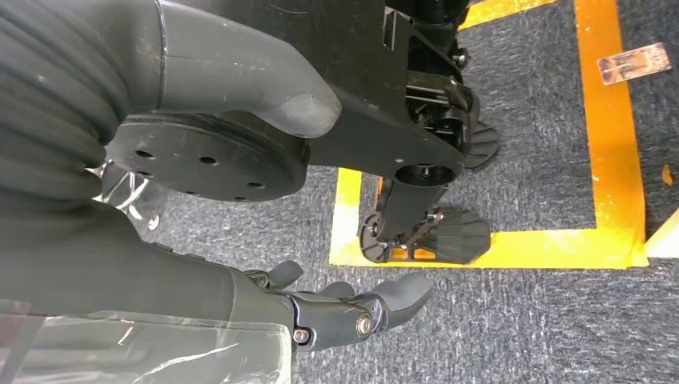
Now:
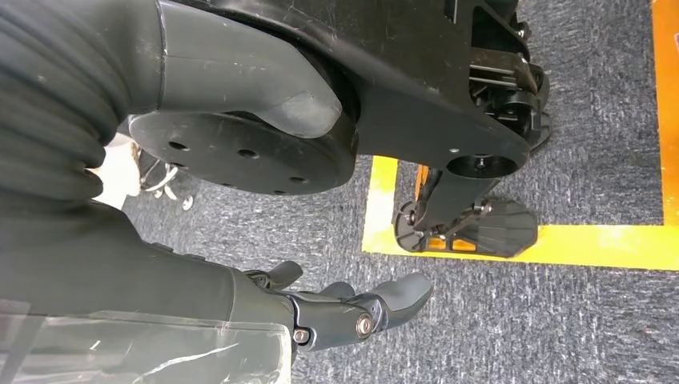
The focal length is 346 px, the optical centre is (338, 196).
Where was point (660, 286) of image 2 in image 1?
[595, 284]
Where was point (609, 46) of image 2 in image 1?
[545, 70]
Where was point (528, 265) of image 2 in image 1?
[483, 270]
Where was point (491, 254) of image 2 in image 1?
[449, 262]
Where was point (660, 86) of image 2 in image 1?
[588, 105]
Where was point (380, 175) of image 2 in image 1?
[345, 190]
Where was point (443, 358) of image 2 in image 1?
[408, 363]
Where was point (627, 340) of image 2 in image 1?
[570, 334]
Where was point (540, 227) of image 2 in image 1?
[493, 234]
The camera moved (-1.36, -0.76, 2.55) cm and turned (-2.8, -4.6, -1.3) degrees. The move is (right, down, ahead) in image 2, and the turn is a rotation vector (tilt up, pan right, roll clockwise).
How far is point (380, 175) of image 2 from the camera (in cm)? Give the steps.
Match in image 1: (345, 190)
Lens distortion: small
With the camera's turn undone = (345, 190) rotated by (2.8, 4.6, 1.3) degrees = (373, 173)
Shift in x = 373 - 380 = -7 px, too small to triangulate
Estimated depth ~ 87.3 cm
